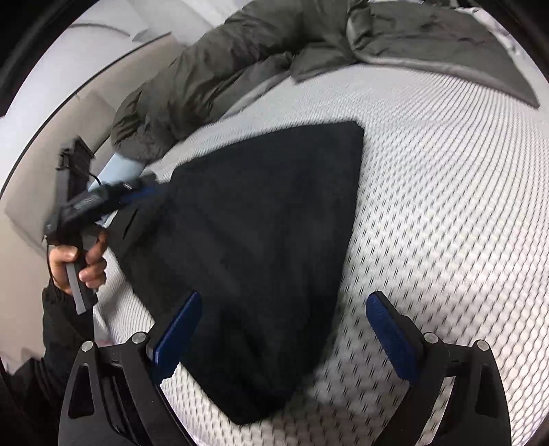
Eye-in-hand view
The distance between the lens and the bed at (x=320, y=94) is 32.8 cm.
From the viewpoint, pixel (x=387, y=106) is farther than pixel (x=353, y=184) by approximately 5.5 cm.
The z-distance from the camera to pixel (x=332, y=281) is 13.3 cm.
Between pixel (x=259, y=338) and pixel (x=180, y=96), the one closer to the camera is pixel (x=259, y=338).
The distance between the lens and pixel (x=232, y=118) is 47.7 cm.
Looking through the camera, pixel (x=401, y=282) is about 11.3 cm away.
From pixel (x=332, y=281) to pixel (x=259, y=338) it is 6.0 cm.
